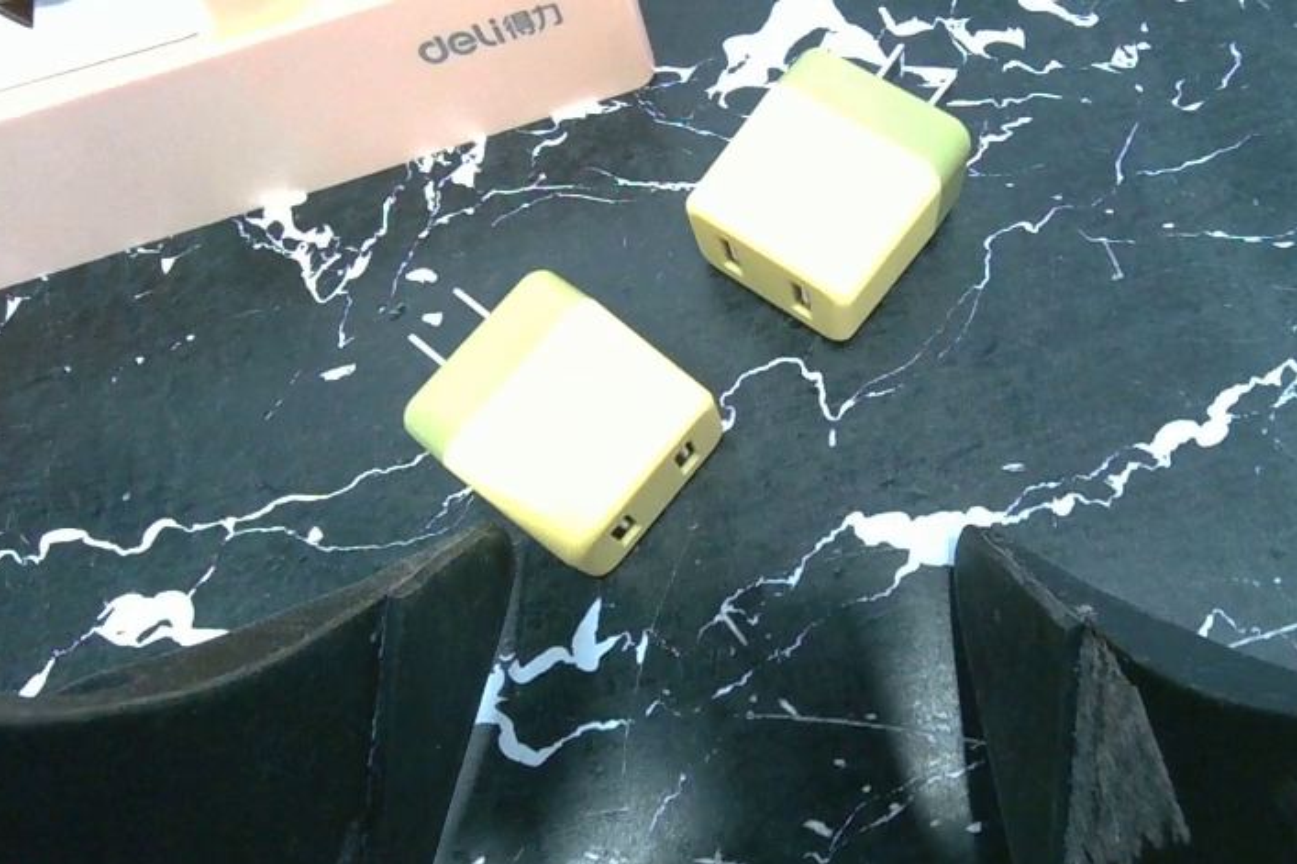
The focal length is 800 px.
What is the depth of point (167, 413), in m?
0.178
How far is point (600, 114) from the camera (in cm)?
19.3
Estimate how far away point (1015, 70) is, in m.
0.188
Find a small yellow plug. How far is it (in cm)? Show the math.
Location: (560, 413)
Edges: (467, 339), (669, 504)
Span in pixels = sqrt((669 - 467)**2 + (504 - 339)**2) = 261 px
True span ~ 4.8 cm
Distance from the camera = focal length * true span / span in pixels = 800 * 4.8 / 261 = 14.7 cm
